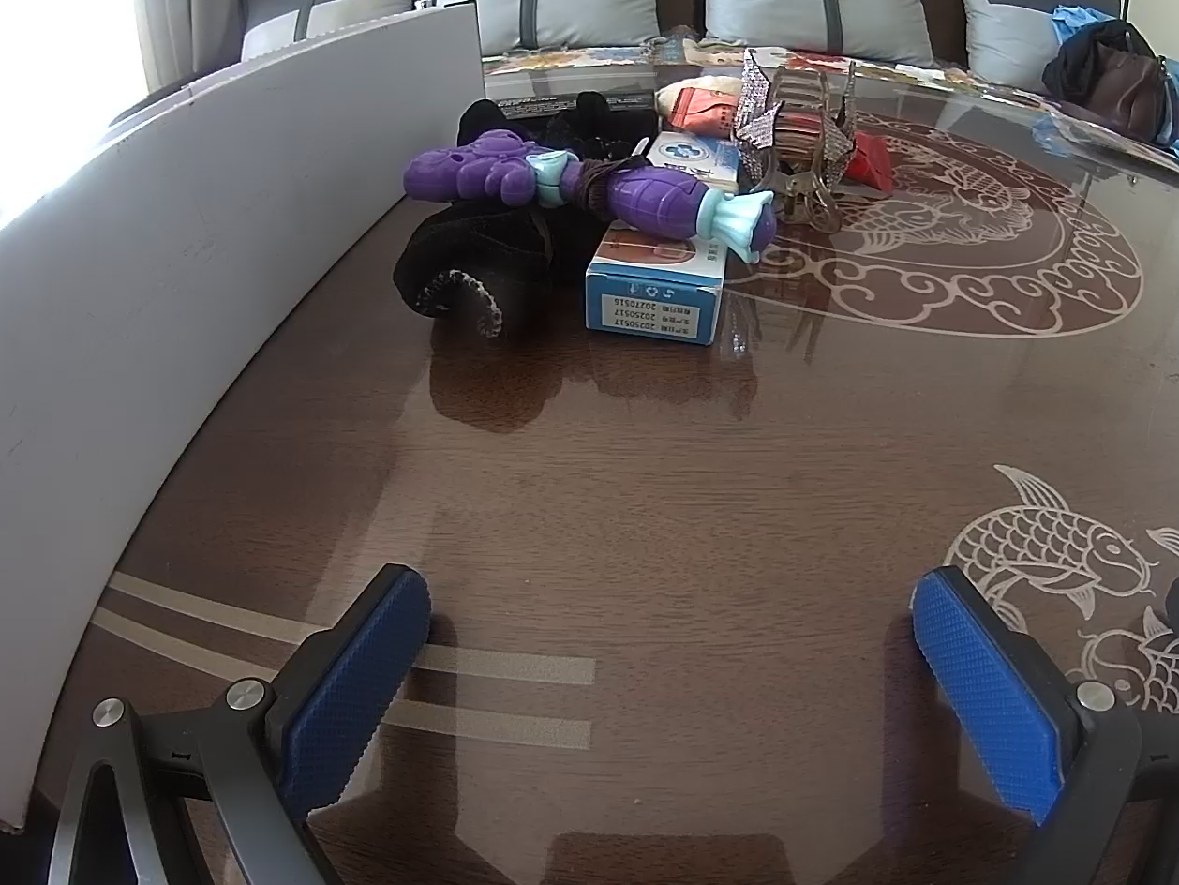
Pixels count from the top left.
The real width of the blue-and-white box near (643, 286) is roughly 4.1 cm.
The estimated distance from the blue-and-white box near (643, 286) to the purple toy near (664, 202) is 2.7 cm.
